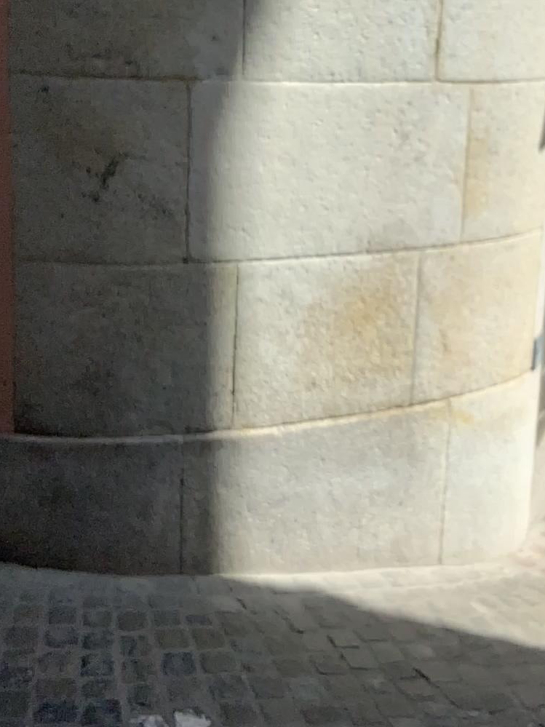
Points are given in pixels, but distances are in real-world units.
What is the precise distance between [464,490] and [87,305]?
1459 mm

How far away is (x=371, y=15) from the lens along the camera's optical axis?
3.23 metres

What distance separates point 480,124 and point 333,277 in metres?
0.67

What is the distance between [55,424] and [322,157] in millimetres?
1066

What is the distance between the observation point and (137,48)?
3050 mm

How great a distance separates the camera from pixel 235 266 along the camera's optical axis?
3.30 m

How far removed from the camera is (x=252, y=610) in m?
3.37

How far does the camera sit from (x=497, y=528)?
4.09 meters

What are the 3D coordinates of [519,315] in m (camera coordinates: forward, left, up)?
(3.92, -0.83, 0.16)

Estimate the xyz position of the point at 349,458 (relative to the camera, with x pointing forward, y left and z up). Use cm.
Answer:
(365, -24, -29)

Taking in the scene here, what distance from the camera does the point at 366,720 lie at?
2944mm

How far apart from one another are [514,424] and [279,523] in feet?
3.10

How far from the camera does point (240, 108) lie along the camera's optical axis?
3.16 meters

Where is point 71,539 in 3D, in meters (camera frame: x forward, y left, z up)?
(3.45, 0.57, -0.50)

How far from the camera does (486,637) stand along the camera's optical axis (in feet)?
11.2

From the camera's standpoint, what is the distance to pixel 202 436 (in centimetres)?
343
